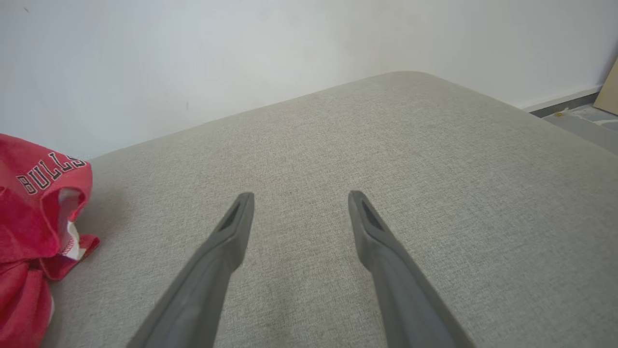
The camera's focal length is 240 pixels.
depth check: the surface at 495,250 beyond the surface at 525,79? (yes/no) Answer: no
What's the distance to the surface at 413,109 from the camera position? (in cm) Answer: ~28.8 centimetres
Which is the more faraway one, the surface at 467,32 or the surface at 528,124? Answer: the surface at 467,32
